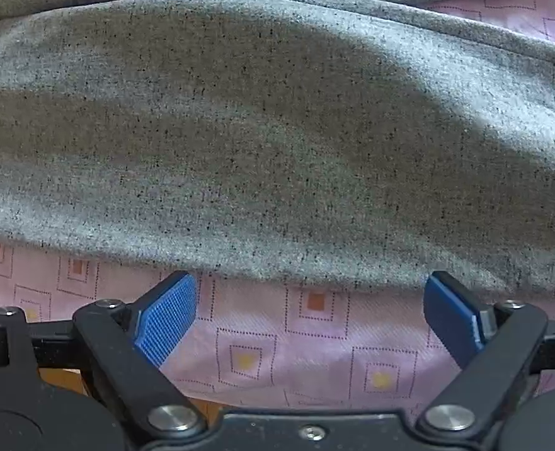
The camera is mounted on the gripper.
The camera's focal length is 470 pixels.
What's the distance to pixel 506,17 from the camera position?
~10.4 in

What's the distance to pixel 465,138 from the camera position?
~9.7 in

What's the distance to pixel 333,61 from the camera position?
~10.5 in

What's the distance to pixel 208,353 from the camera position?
~11.2 in

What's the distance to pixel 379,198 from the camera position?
~10.3 in

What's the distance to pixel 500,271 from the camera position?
~9.4 in

